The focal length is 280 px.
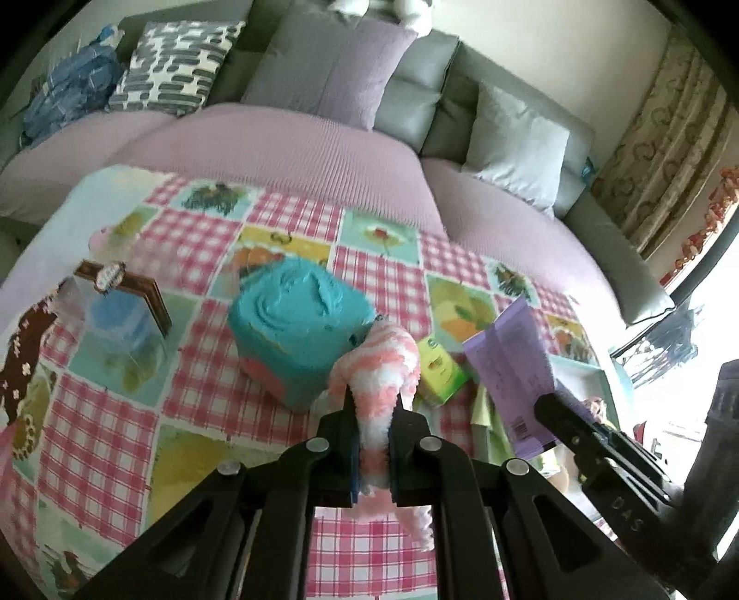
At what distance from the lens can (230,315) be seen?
0.159m

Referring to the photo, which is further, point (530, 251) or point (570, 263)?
point (570, 263)

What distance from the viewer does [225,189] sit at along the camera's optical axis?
345 mm

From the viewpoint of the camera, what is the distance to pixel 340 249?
1.143ft

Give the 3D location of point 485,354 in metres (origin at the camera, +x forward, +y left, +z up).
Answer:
(0.200, -0.088, -0.028)

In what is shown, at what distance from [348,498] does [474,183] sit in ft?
2.808

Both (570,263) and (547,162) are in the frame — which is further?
(547,162)

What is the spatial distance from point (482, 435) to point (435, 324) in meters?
0.140

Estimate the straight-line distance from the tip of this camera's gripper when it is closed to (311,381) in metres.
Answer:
0.042

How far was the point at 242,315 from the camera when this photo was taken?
0.157 m

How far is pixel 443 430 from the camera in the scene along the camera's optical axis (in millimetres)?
249

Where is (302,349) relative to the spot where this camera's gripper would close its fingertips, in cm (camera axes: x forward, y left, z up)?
(2.7, 3.7, 1.7)

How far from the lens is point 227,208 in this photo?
0.324 m

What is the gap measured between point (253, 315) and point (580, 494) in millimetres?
413

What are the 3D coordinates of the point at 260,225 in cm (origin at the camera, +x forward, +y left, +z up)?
(32.6, 13.6, 11.5)

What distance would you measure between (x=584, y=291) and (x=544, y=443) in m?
0.687

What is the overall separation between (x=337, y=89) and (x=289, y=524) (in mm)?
868

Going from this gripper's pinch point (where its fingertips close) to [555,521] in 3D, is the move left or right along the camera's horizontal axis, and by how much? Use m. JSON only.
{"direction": "right", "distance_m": 0.048}

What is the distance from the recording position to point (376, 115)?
74.0cm

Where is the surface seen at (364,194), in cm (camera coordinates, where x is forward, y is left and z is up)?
(46.5, 0.7, 21.6)

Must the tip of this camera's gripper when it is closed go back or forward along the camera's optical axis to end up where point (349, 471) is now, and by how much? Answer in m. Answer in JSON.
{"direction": "back", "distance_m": 0.058}

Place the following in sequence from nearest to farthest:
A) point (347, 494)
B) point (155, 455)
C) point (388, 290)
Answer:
point (347, 494) < point (155, 455) < point (388, 290)

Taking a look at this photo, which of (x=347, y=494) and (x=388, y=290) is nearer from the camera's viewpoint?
(x=347, y=494)

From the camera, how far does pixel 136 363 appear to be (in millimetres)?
184

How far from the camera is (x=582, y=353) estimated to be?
1.314 ft

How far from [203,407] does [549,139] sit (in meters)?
1.162

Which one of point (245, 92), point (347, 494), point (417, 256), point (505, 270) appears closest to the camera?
point (347, 494)
